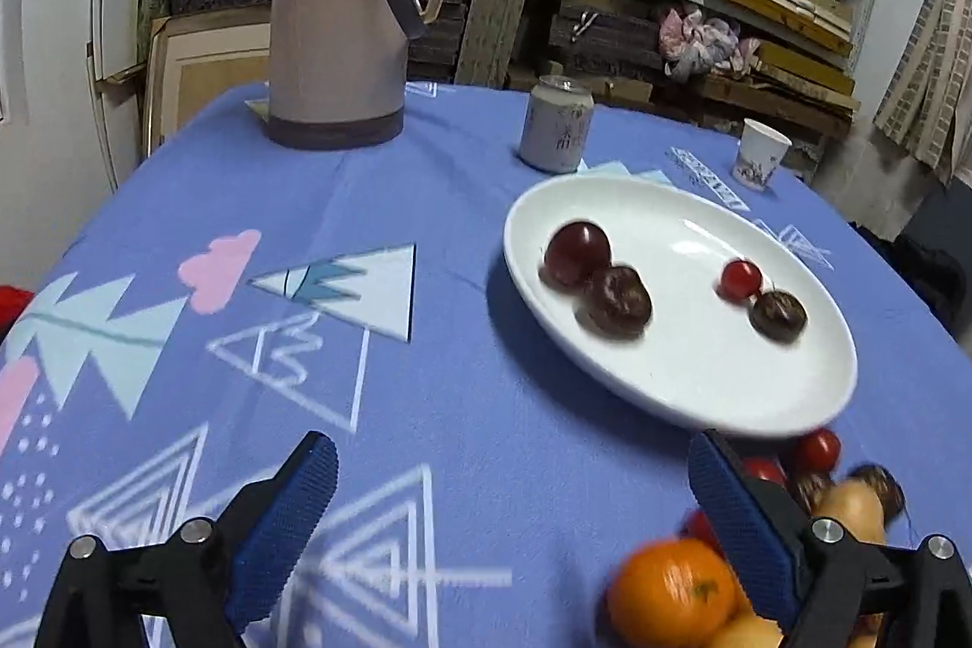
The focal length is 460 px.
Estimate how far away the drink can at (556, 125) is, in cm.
44.6
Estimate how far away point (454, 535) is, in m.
0.163
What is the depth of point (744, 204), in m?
0.502
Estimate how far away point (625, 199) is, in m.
0.368
